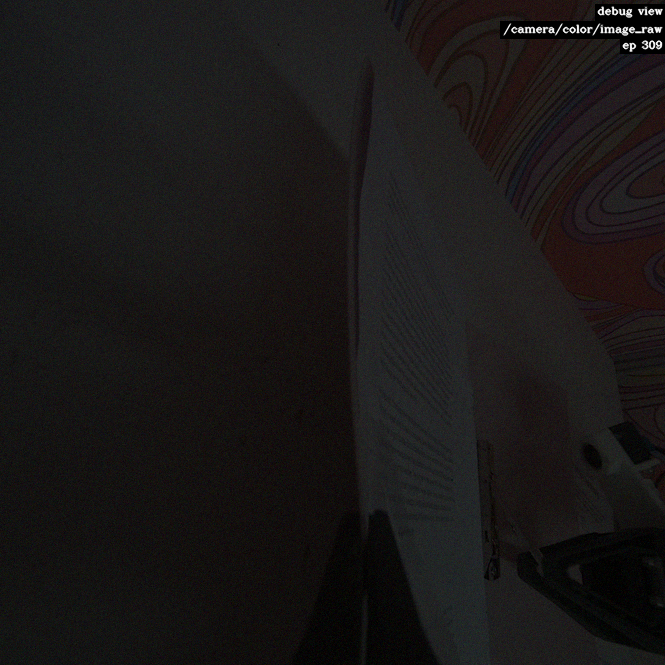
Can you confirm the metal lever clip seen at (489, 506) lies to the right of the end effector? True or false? True
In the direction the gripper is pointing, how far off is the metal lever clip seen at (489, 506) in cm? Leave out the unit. 14.9
